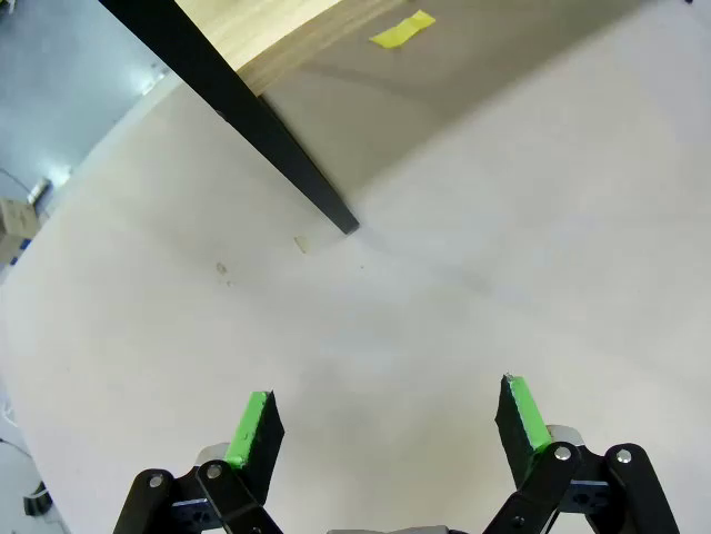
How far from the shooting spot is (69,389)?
0.922 ft

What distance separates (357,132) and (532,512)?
9.62 inches

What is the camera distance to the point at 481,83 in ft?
0.82

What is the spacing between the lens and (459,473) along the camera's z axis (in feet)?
0.72

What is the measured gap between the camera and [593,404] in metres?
0.21

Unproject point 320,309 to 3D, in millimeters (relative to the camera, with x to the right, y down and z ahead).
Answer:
(-23, 23, 250)

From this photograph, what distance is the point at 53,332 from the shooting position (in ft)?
0.96

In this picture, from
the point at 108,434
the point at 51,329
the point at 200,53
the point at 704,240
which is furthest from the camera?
the point at 51,329

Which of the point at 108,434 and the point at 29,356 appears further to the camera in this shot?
the point at 29,356

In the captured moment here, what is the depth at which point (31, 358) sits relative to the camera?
295 mm

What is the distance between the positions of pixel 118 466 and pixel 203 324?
0.15 metres

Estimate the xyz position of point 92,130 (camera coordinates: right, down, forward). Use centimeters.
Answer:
(-118.7, -64.1, 145.8)

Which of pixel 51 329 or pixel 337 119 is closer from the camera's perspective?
pixel 337 119

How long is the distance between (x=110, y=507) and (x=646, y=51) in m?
0.59

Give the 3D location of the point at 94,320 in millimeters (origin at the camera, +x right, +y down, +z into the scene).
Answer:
(-216, 39, 283)

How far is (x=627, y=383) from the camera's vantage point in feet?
0.68

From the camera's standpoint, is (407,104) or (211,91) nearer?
(211,91)

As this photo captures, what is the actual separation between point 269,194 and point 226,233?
41 mm

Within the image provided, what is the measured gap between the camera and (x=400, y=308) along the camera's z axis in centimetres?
24.1

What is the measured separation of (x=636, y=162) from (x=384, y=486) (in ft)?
0.89

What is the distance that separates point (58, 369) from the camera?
0.29m

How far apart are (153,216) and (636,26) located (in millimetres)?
427

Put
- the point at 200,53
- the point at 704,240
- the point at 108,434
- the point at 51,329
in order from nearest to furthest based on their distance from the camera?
the point at 200,53 → the point at 704,240 → the point at 108,434 → the point at 51,329
